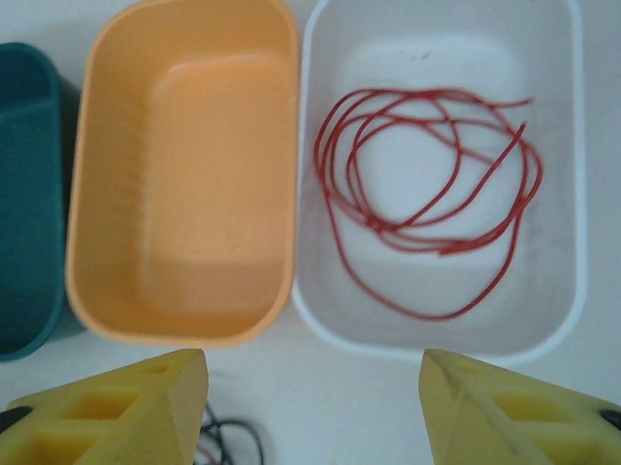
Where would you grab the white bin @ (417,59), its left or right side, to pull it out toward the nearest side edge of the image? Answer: Right.
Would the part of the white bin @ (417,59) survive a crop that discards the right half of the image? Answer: No.
